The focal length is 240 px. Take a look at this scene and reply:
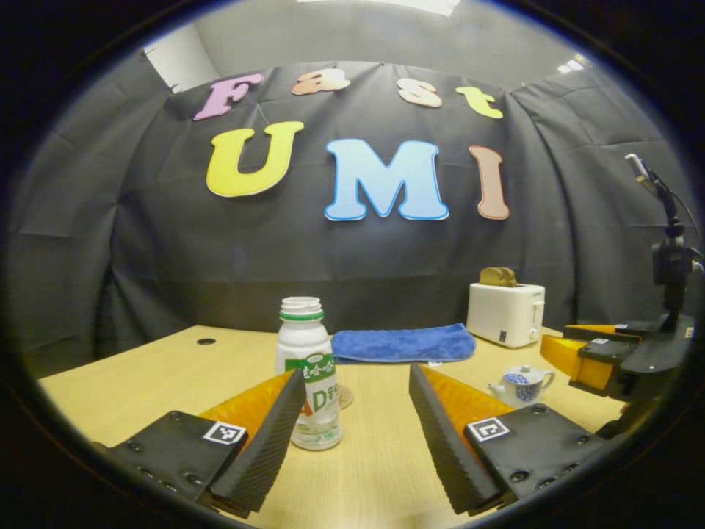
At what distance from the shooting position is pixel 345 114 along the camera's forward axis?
0.625 metres

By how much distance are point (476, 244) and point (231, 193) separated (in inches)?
29.86

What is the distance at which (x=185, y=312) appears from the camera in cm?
62.9

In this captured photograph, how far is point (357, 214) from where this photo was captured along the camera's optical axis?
61.9cm

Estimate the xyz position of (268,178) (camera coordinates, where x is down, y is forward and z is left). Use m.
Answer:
(-0.287, 0.621, 0.247)

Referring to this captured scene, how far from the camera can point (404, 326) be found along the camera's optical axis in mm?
646

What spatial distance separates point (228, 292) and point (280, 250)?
222 mm

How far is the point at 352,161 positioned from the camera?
0.620 metres

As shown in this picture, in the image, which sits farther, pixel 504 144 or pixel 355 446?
pixel 504 144

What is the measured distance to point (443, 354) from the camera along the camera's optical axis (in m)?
0.425

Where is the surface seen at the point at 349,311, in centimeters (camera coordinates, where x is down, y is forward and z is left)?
(14.8, 63.3, 0.9)

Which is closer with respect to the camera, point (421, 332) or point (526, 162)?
point (421, 332)

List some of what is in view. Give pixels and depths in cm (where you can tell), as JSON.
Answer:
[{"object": "table", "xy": [138, 382]}, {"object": "teapot", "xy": [521, 383], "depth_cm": 18.6}, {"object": "coaster", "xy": [345, 397], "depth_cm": 30.5}]

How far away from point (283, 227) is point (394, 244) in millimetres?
312

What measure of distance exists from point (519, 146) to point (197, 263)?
1313mm

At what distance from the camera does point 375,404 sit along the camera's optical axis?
28.4cm

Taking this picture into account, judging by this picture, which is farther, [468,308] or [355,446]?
[468,308]

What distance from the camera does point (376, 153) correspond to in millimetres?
627
